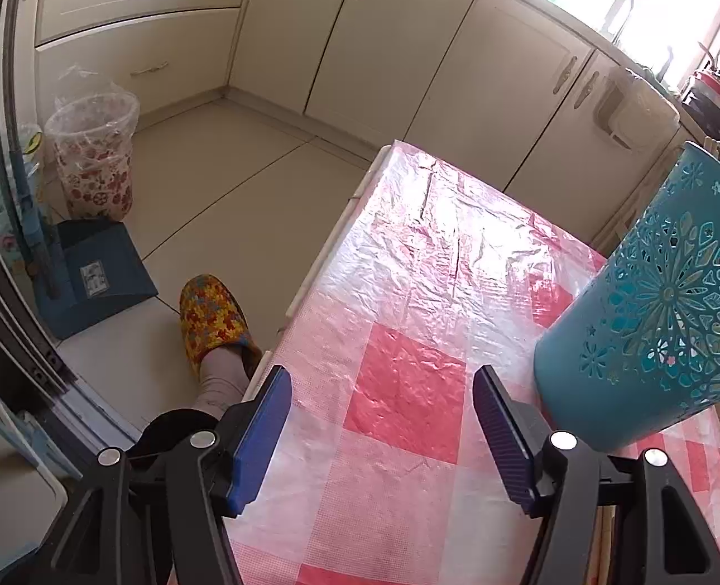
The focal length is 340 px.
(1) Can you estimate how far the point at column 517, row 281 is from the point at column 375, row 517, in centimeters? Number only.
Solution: 19.5
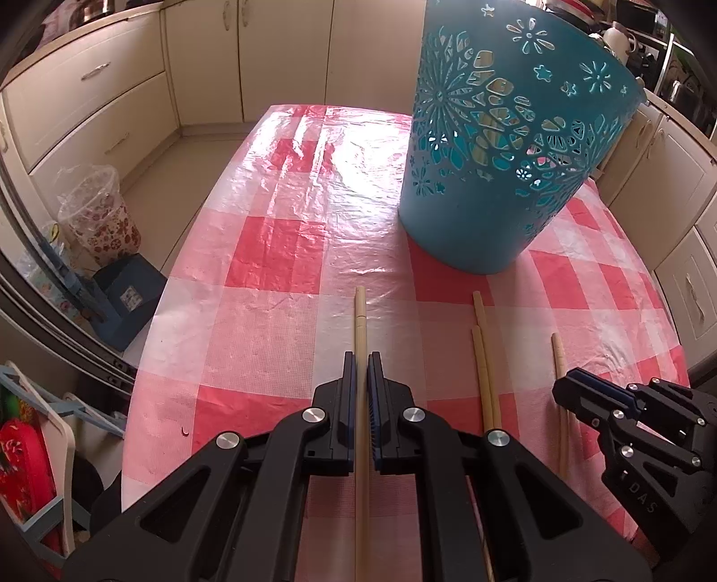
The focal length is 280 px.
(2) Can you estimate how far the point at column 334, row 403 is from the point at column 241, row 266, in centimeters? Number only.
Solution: 10.2
